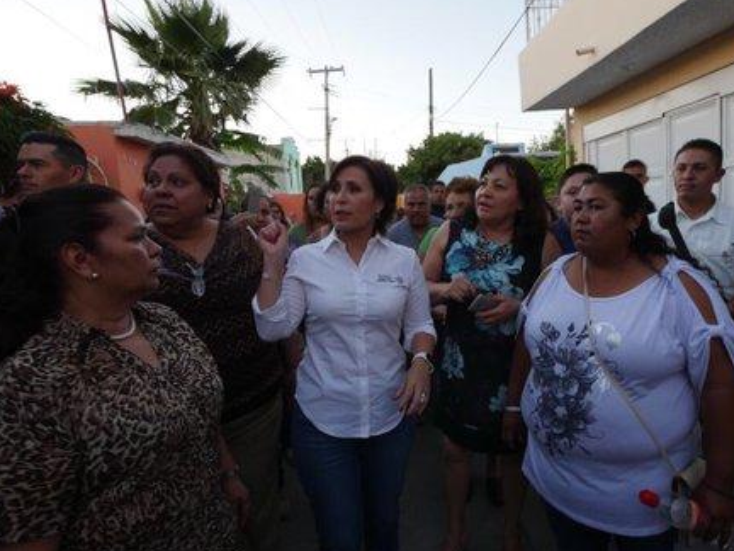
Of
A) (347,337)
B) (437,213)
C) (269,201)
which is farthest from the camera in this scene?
(437,213)

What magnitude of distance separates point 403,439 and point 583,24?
22.0ft

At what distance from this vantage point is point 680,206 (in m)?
3.37

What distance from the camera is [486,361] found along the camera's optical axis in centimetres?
262

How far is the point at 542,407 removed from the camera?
2013 millimetres

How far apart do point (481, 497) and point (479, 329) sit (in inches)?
58.5

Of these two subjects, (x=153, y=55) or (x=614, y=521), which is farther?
(x=153, y=55)

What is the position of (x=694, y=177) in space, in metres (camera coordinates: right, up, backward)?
(1.89, 0.57, -3.22)

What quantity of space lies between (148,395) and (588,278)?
1465mm

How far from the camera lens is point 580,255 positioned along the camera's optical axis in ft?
7.06

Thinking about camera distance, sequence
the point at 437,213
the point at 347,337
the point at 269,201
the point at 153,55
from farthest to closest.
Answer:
the point at 153,55, the point at 437,213, the point at 269,201, the point at 347,337

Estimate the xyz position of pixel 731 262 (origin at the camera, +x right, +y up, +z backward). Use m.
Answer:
(2.03, 0.07, -3.08)

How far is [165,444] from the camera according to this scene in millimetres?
1465

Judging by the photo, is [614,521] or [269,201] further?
[269,201]

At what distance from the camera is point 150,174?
7.86 feet

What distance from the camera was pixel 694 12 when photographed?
5064mm

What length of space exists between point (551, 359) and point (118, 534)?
138 cm

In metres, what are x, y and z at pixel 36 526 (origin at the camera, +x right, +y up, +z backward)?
(-0.68, -0.52, -1.27)

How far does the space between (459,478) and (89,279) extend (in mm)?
2023

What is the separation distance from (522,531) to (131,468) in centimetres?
243

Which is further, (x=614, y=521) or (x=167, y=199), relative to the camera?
(x=167, y=199)

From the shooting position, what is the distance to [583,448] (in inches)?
73.6

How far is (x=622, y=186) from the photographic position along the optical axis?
2.00 m
